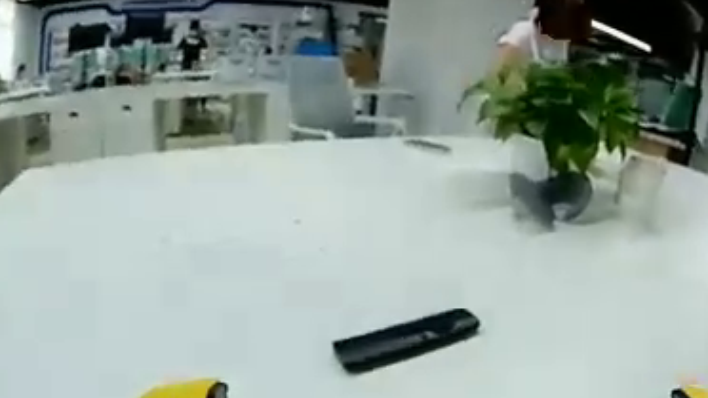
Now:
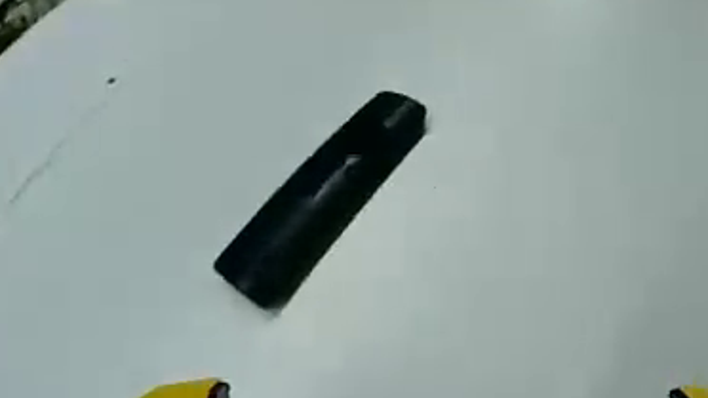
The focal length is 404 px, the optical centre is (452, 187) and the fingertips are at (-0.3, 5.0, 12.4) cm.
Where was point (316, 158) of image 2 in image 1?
[410, 324]
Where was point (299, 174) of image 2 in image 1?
[399, 326]
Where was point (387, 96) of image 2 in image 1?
[462, 311]
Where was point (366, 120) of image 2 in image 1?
[445, 318]
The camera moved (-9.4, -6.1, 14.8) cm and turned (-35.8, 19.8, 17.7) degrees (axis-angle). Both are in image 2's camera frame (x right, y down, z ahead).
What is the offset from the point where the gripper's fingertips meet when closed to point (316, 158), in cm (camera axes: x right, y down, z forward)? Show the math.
Match in image 1: (410, 324)
Lens distortion: too large to triangulate
Estimated depth: about 22.4 cm
Right of the camera: about -7.9 cm
Down from the camera: about -1.7 cm
Offset = (right, down, depth) - fingertips = (-7.9, -1.7, 22.4) - (-0.3, 5.0, 12.4) = (-7.6, -6.7, 10.0) cm
Between the fingers? no
